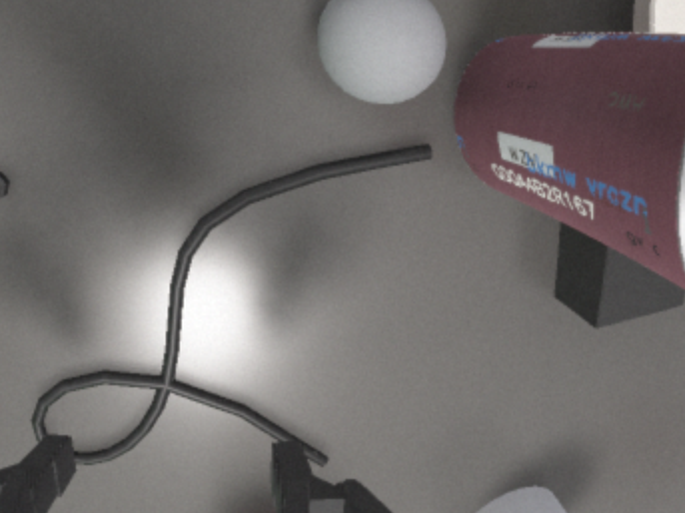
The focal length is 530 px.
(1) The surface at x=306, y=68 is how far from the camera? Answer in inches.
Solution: 7.2
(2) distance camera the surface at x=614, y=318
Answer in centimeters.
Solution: 21.3
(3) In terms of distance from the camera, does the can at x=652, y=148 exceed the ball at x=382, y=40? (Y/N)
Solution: N
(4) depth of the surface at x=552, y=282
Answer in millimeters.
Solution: 242
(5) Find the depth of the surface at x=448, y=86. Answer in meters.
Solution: 0.199
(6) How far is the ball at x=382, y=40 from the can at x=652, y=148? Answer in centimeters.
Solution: 8.1
